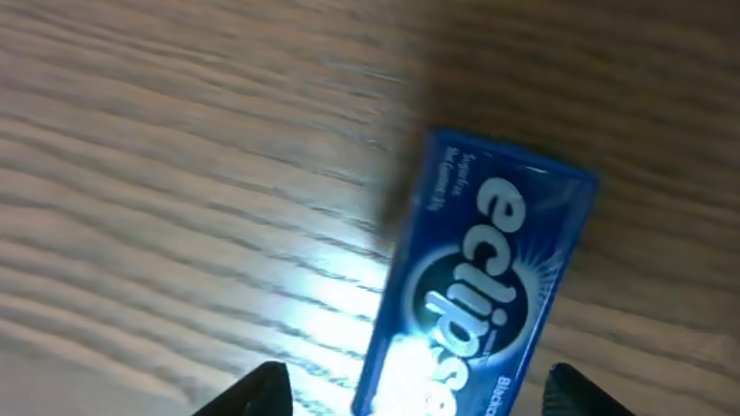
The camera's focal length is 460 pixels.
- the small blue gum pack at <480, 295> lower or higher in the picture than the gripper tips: higher
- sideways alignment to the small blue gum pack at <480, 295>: right 16 millimetres
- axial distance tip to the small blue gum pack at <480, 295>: 17 millimetres
